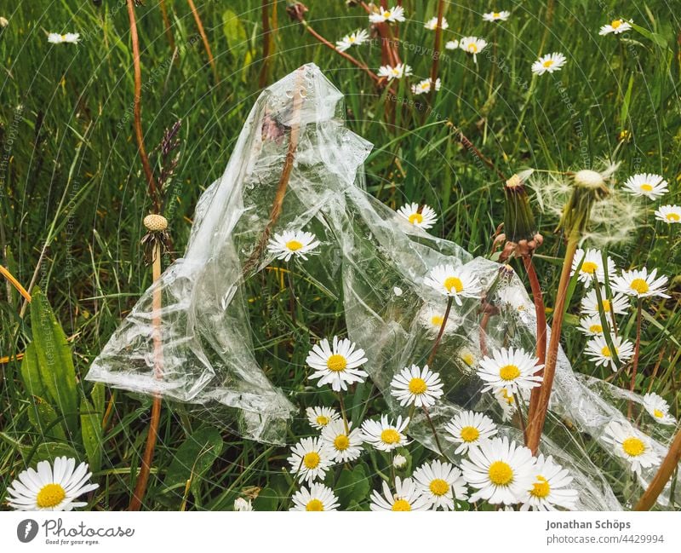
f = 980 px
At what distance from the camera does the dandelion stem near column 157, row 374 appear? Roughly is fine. About 12 inches
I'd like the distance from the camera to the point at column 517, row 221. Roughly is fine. About 11 inches
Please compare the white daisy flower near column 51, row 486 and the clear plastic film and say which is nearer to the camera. The white daisy flower
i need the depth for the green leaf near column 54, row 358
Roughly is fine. About 12 inches
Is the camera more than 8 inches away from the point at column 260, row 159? Yep
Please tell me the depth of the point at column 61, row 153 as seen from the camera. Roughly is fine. About 16 inches
